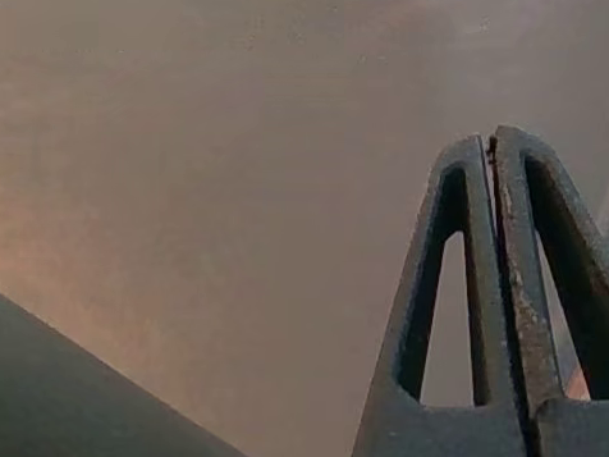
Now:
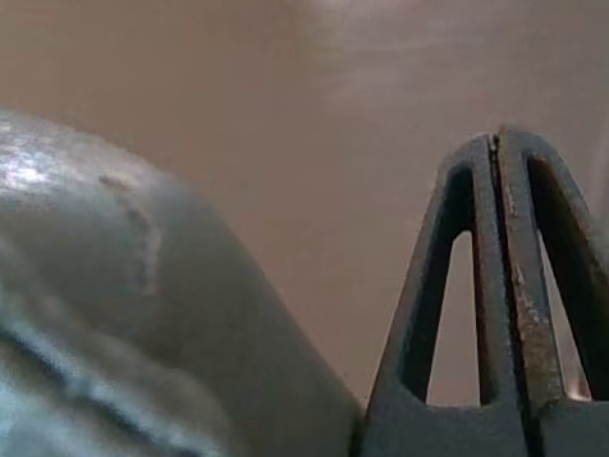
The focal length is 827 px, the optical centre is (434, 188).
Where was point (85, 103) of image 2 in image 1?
out of view
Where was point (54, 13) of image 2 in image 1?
out of view
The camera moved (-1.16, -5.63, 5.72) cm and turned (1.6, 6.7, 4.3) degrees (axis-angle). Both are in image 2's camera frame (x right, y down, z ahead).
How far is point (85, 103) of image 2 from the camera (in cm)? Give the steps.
Same point in image 1: out of view, so can't triangulate
Estimated depth ~ 33.3 cm
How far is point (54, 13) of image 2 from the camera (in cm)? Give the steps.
Same point in image 1: out of view, so can't triangulate
Estimated depth ~ 36.7 cm
